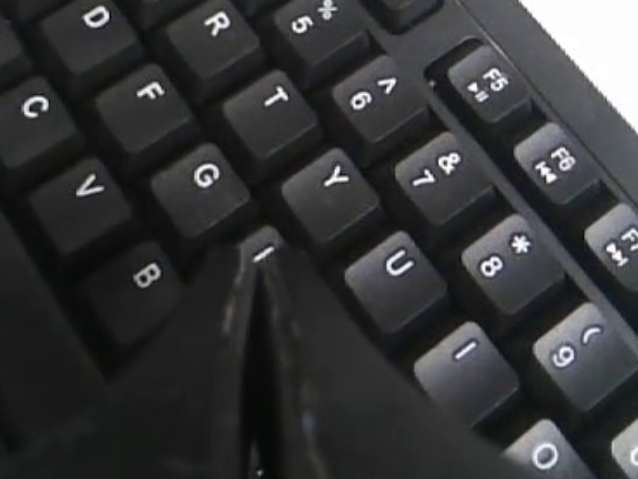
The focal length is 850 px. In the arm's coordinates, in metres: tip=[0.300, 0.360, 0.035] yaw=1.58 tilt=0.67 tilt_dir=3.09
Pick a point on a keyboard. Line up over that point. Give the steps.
Keyboard: at (101, 9)
Where the gripper would land: (242, 361)
Error right in the image ≈ -0.027 m
Error up in the image ≈ 0.065 m
Image right, in the arm's axes = (cos(yaw), sin(yaw)) = (cos(1.58), sin(1.58)) = (-0.009, 1.000)
Image up, in the arm's axes = (-sin(yaw), cos(yaw)) = (-1.000, -0.009)
Move = error right * image right + error up * image up = -0.027 * (-0.009, 1.000) + 0.065 * (-1.000, -0.009) = (-0.065, -0.028) m
New position = tip + move = (0.300, 0.360) + (-0.065, -0.028) = (0.235, 0.332) m
Distance to move = sqrt((-0.065)^2 + (-0.028)^2) = 0.071 m
Lined up to begin with (within 0.02 m)? 0.071 >= 0.02, so no
